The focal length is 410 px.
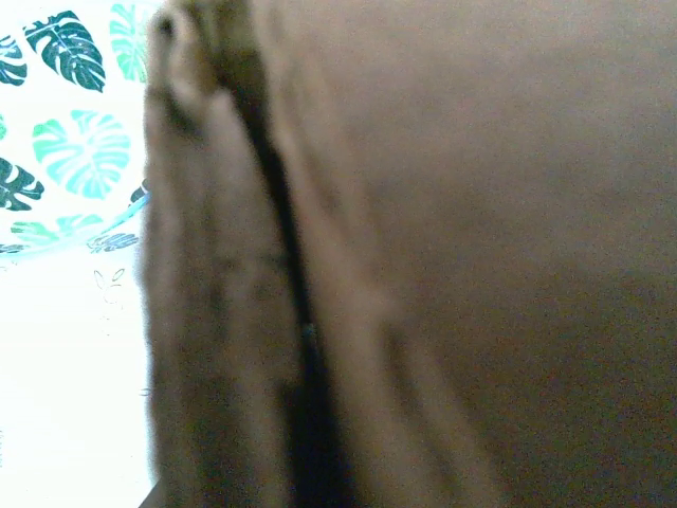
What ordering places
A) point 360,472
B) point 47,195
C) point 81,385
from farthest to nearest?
point 47,195
point 81,385
point 360,472

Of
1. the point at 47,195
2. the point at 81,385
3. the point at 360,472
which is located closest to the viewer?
the point at 360,472

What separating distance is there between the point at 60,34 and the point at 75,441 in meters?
0.174

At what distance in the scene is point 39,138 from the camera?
193mm

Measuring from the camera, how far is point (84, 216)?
189 millimetres

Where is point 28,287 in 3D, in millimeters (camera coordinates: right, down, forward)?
(-146, 15, 189)

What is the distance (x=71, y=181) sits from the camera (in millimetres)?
195

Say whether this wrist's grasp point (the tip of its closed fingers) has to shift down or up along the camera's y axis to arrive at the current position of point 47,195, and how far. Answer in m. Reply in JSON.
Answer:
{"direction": "up", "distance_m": 0.062}

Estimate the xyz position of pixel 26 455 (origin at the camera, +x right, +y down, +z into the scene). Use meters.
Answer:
(-0.123, 0.078, 0.159)

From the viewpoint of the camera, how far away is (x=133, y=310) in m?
0.179

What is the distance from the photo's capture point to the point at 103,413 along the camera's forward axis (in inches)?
6.41

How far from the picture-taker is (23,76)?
7.20 inches

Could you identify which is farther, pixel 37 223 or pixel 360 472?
pixel 37 223

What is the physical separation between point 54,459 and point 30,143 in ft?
0.458

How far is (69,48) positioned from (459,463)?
225mm

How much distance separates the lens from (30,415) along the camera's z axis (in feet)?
0.543

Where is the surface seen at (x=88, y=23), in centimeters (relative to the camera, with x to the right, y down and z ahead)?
(-11.3, -10.3, 18.1)

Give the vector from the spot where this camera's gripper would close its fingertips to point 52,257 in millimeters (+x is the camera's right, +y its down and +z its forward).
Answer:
(-140, -33, 100)

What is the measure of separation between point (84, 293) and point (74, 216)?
36 mm

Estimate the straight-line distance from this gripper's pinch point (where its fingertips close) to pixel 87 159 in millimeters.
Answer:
184

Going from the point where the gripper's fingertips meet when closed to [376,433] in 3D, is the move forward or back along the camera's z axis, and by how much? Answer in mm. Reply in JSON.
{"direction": "back", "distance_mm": 23}

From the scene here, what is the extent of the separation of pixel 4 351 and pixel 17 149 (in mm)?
91

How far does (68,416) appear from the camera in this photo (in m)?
0.164

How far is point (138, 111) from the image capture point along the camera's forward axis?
204mm

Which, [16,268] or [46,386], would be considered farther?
[16,268]

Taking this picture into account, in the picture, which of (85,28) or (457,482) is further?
(85,28)
